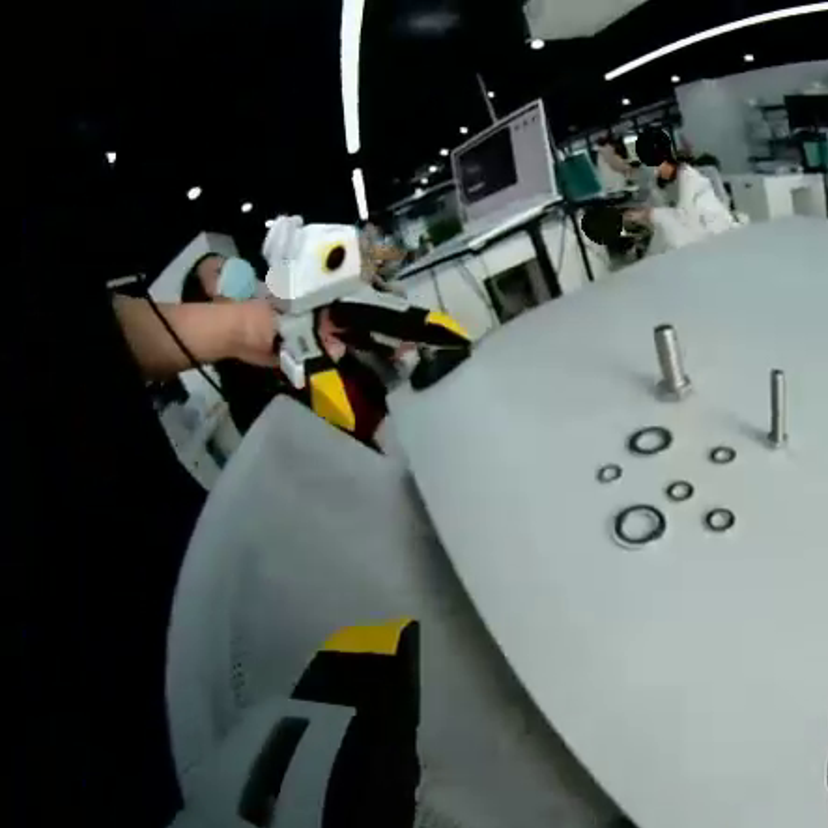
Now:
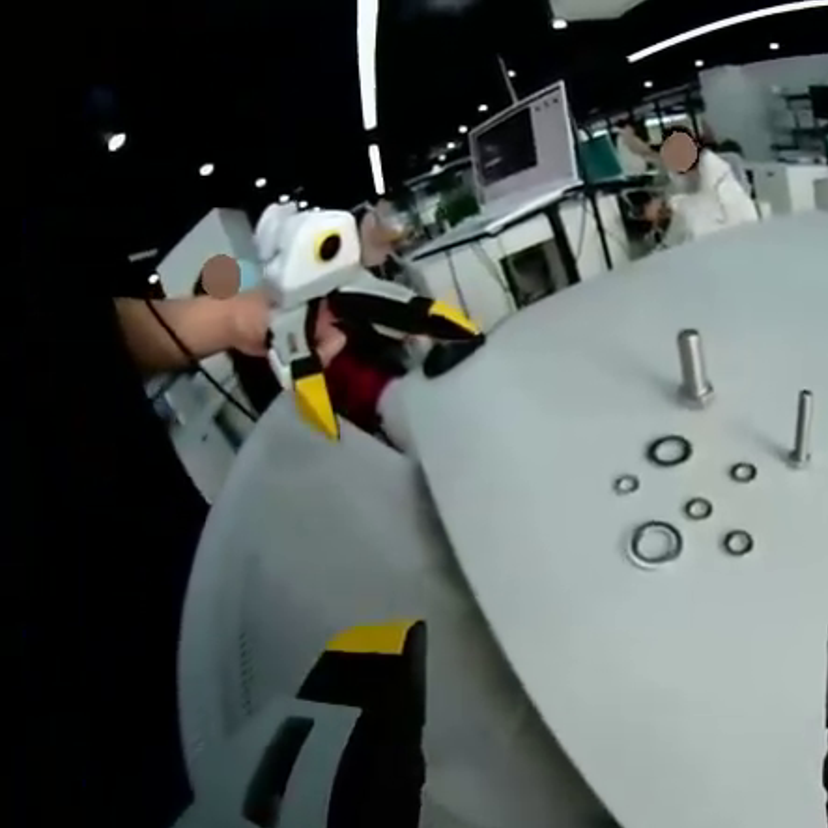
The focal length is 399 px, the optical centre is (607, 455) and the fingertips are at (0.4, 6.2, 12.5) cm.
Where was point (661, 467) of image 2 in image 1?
[642, 455]
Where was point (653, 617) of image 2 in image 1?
[639, 595]
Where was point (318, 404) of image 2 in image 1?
[334, 396]
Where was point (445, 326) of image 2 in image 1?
[440, 334]
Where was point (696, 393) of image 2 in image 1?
[674, 386]
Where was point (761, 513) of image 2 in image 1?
[742, 491]
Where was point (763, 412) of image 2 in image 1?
[741, 399]
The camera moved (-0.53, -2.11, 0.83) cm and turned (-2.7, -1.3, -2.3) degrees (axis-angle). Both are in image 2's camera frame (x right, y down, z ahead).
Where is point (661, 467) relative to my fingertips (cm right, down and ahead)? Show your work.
In image 1: (642, 455)
Lens distortion: small
Corrected for the turn = (642, 455) rotated by (2.7, 1.3, 2.3) degrees = (652, 438)
Shift in y = 438 - 467 = -29 px
Pixels from centre = 438 - 455 = -17 px
Depth = (focal length * move down - pixels from centre * move ahead) / shift = (399 * (-2.11) - (-17) * 0.83) / (-29) = (-841.89 - (-14.11)) / (-29) = -827.78 / (-29) = 28.5 cm
Right of the camera = (x - centre x) * depth / focal length = (661 - 607) * 28.5 / 399 = 3.9 cm
Down from the camera = (y - centre y) * depth / focal length = (467 - 455) * 28.5 / 399 = 0.9 cm
From the fingertips = (right, down, depth) - fingertips = (3.9, 0.9, 28.5) - (0.4, 6.2, 12.5) = (3.5, -5.3, 16.0) cm
If I closed now, would that point be between the fingertips? no
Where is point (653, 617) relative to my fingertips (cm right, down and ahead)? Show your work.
In image 1: (639, 595)
Lens distortion: too large to triangulate
Depth by eye ~ 20.5 cm
Right of the camera ~ 2.5 cm
Down from the camera ~ 8.9 cm
From the fingertips = (right, down, depth) - fingertips = (2.5, 8.9, 20.5) - (0.4, 6.2, 12.5) = (2.1, 2.7, 8.0) cm
If I closed now, would that point be between the fingertips? no
